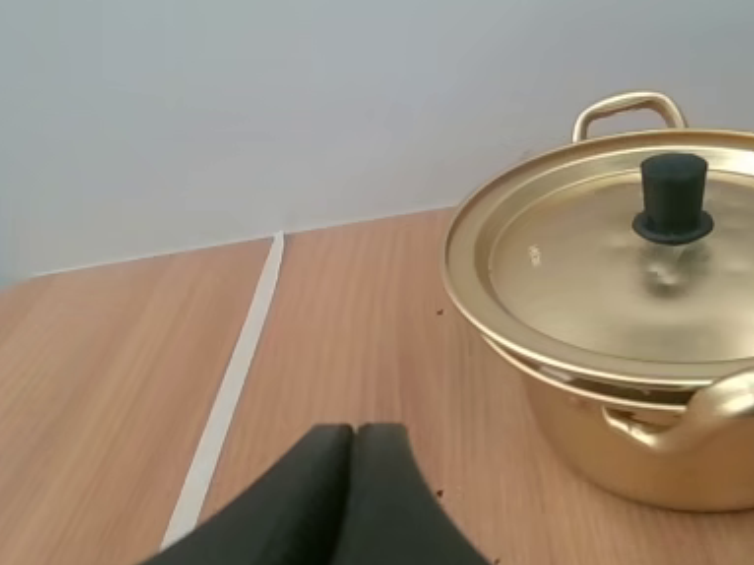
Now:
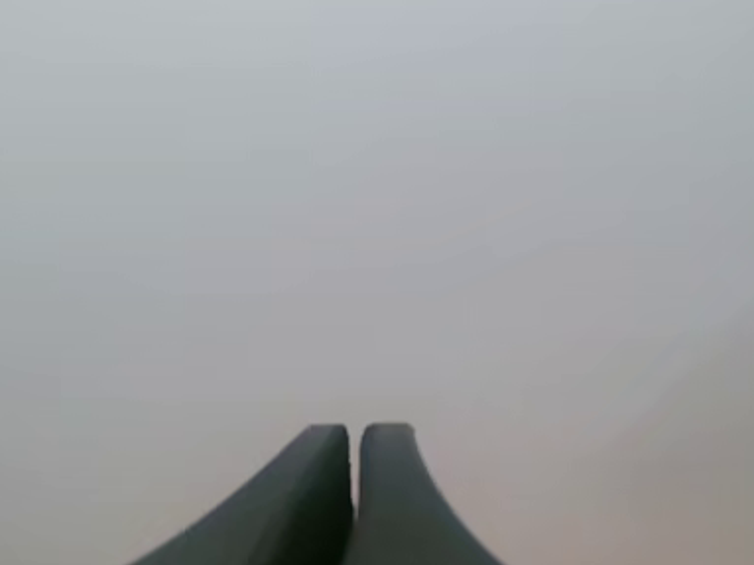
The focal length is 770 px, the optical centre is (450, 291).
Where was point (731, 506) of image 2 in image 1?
[710, 45]
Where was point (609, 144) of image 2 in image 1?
out of view
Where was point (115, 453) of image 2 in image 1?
out of view
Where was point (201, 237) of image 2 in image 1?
out of view
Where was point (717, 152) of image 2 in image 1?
out of view
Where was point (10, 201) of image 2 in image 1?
out of view
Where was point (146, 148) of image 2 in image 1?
out of view
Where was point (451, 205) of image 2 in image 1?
out of view
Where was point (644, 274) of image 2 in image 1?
out of view
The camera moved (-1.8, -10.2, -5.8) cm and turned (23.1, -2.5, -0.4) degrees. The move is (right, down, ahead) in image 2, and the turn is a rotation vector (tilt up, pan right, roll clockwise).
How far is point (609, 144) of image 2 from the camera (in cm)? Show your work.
Match in image 1: out of view, so can't triangulate
Estimated depth: about 46.5 cm
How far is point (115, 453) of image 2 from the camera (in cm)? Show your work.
Match in image 1: out of view, so can't triangulate
Estimated depth: about 51.3 cm
